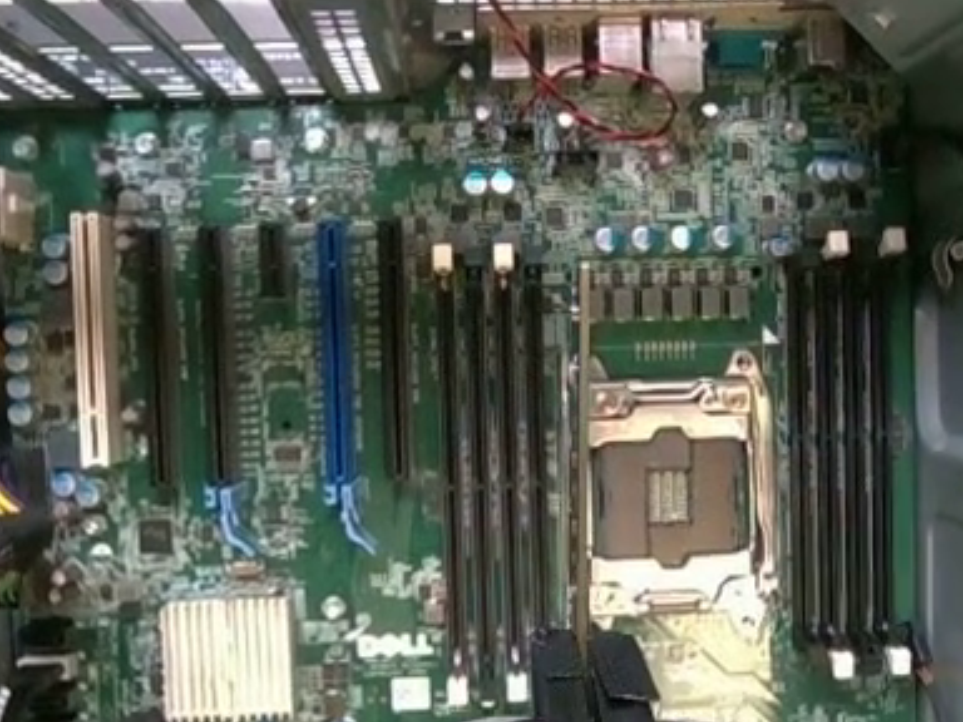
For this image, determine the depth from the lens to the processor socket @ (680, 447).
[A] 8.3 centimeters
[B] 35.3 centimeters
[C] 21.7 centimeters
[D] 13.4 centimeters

B

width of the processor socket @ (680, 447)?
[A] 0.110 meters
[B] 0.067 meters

B

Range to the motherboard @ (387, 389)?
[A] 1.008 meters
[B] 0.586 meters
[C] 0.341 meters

C

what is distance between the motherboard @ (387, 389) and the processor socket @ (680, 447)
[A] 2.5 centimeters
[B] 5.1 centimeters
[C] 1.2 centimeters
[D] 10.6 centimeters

D

